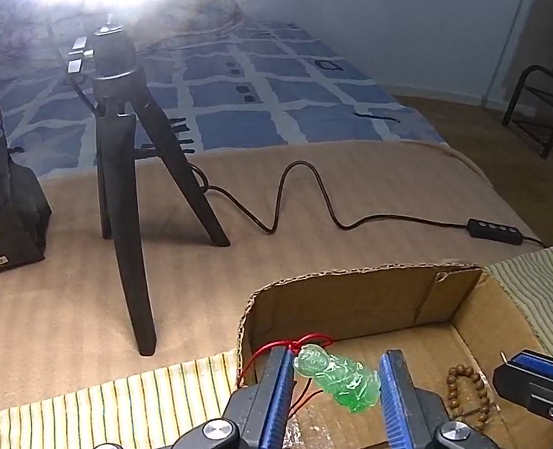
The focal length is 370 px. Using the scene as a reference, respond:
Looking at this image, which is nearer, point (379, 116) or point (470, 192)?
point (470, 192)

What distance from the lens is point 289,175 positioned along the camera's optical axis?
15.98 inches

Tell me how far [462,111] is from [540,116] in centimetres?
72.0

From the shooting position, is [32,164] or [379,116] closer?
[32,164]

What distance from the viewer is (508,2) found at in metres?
1.371

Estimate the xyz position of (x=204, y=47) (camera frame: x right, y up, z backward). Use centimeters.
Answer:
(-19.7, 45.9, -88.2)

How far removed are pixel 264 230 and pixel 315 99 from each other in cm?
37.7

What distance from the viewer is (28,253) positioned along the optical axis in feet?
0.916

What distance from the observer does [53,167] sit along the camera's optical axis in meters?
0.418

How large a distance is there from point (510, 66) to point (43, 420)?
2.248 metres

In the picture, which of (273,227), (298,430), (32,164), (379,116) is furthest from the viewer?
(379,116)

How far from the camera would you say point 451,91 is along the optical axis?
67.19 inches

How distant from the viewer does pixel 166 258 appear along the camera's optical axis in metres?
0.306

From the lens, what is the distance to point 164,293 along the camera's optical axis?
0.278 meters

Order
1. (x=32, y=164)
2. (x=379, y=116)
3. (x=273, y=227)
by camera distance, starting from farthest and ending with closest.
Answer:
(x=379, y=116) > (x=32, y=164) > (x=273, y=227)

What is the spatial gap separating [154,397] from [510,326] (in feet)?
0.762

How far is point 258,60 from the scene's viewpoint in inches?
32.00

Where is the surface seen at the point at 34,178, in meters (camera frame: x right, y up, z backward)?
(-0.223, 0.048, -0.289)

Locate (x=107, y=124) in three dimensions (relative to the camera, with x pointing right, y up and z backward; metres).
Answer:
(-0.097, 0.058, -0.194)

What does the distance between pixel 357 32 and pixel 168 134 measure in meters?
1.475

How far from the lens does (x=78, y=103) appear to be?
581mm

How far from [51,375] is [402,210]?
0.355 m

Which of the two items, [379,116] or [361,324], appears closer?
[361,324]
